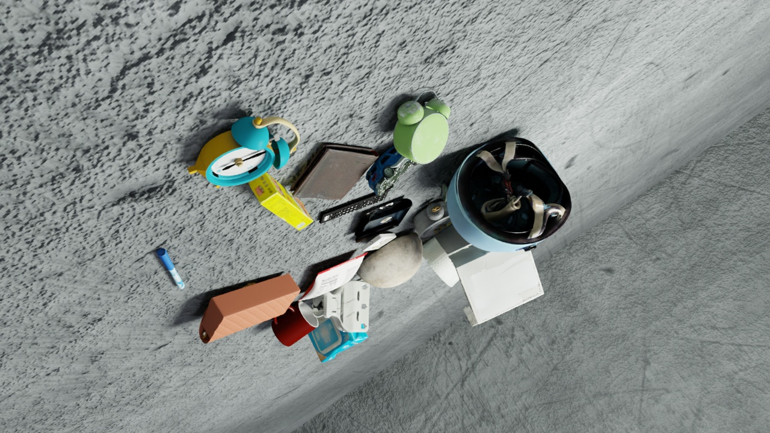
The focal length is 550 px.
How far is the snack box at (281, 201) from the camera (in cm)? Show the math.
Edge pixels: (254, 179), (307, 226)
True span ≈ 10.4 cm
Span in pixels = sqrt((307 - 254)^2 + (226 - 179)^2) = 71 px
Distance = focal length * true span / span in pixels = 550 * 10.4 / 71 = 80.6 cm
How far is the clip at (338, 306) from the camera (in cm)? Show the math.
Edge pixels: (312, 305), (369, 305)
True span ≈ 13.5 cm
Span in pixels = 369 - 312 = 57 px
Distance = focal length * true span / span in pixels = 550 * 13.5 / 57 = 130.3 cm
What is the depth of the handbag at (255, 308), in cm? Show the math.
Edge pixels: (199, 326), (299, 287)
True span ≈ 20.4 cm
Span in pixels = sqrt((299 - 199)^2 + (326 - 287)^2) = 107 px
Distance = focal length * true span / span in pixels = 550 * 20.4 / 107 = 104.9 cm
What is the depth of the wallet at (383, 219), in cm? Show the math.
Edge pixels: (355, 230), (412, 204)
True span ≈ 12.5 cm
Span in pixels = sqrt((412 - 355)^2 + (230 - 204)^2) = 63 px
Distance = focal length * true span / span in pixels = 550 * 12.5 / 63 = 109.1 cm
